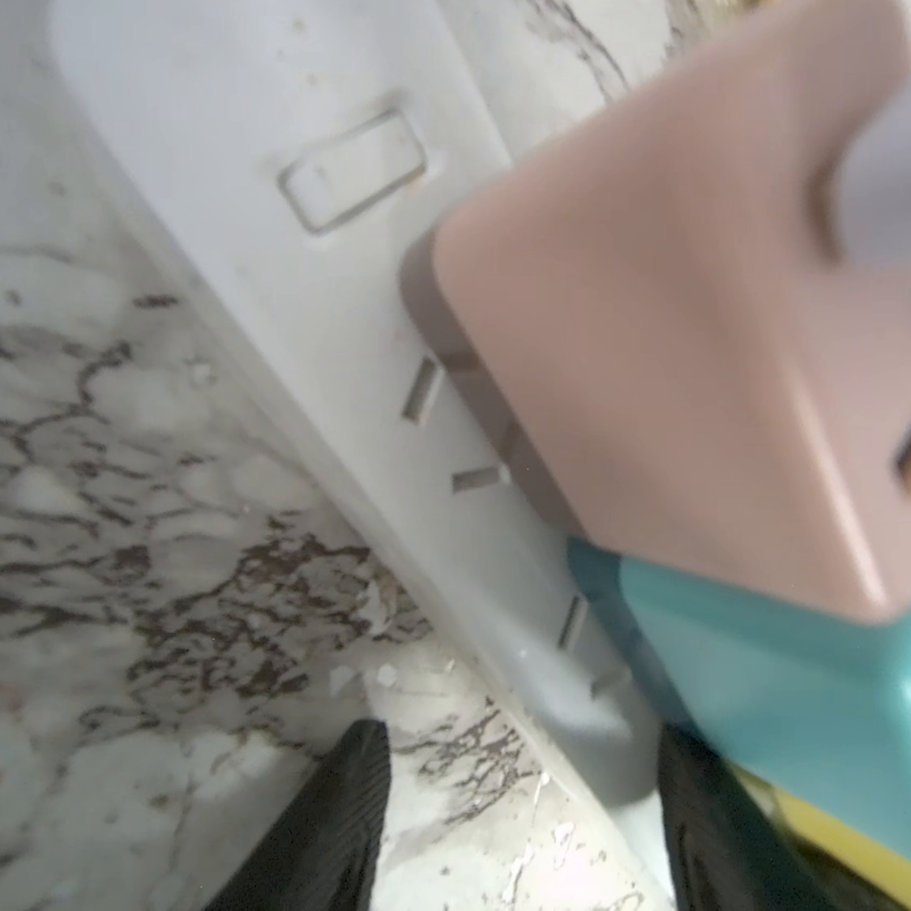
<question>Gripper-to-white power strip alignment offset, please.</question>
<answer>Correction is 3.6 cm to the left and 9.6 cm up.</answer>
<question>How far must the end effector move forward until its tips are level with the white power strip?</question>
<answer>2.9 cm along the approach axis.</answer>
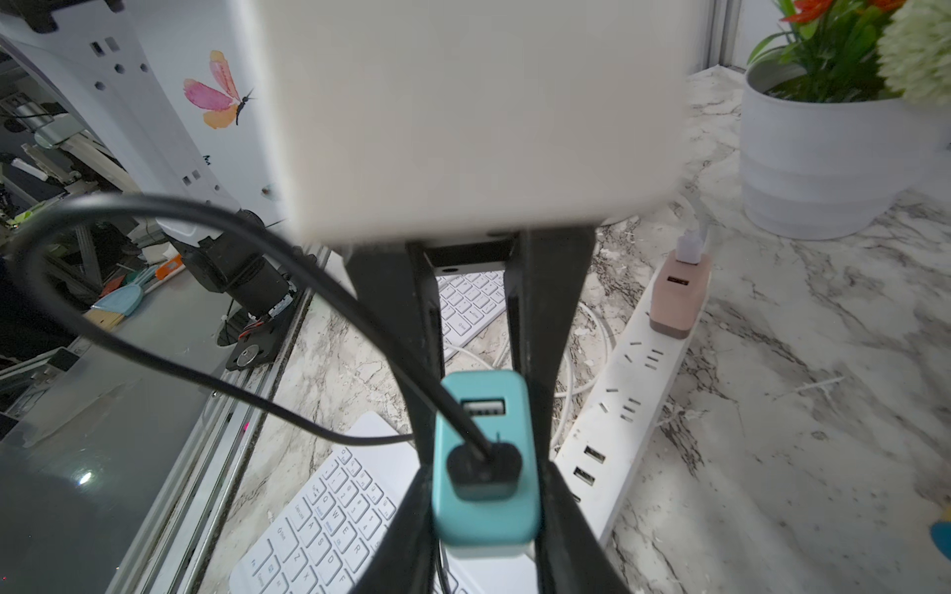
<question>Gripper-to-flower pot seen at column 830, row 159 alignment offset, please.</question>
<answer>Correction is 24.3 cm to the right and 6.4 cm up.</answer>
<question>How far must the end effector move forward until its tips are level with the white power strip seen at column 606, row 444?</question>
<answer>8.8 cm along the approach axis.</answer>
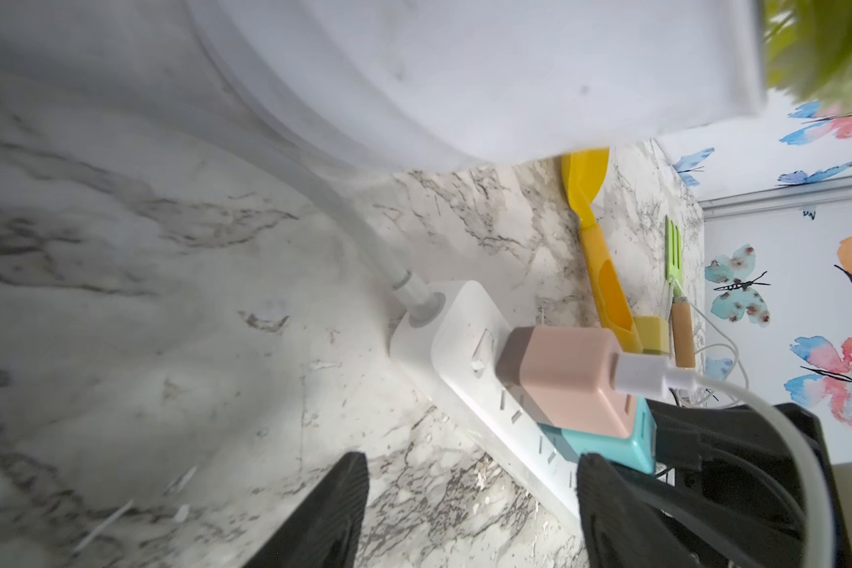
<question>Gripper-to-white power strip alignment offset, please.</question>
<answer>Correction is 0.8 cm to the left and 0.9 cm up.</answer>
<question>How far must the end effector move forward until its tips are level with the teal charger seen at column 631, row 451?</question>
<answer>2.9 cm along the approach axis.</answer>
